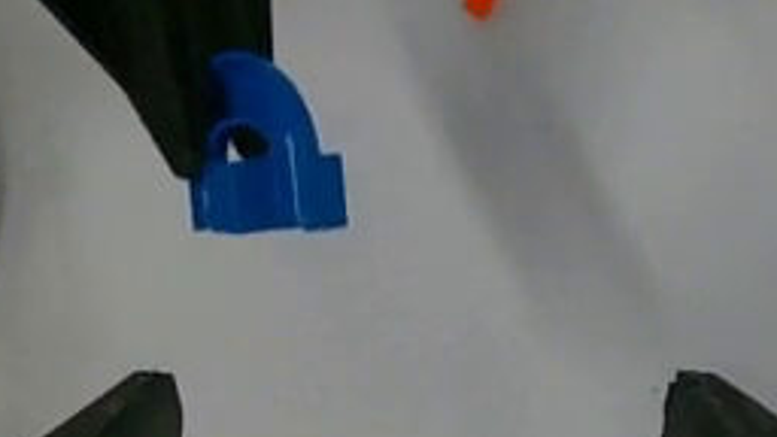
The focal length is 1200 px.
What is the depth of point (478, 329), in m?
0.437
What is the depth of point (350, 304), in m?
0.478
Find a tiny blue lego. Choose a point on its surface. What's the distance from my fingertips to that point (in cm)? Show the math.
Where the fingertips would meet: at (418, 404), depth ≈ 14.9 cm
Tiny blue lego: at (286, 186), depth ≈ 25.3 cm
Ahead = object depth - fingertip depth = 25.3 - 14.9 = 10.4 cm
Right of the fingertips ≈ -3.0 cm
Down from the fingertips ≈ -3.1 cm
Distance = √(ahead² + right² + down²) = √(10.4² + (-3.0)² + (-3.1)²) = 11.3 cm
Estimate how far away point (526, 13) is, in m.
0.476
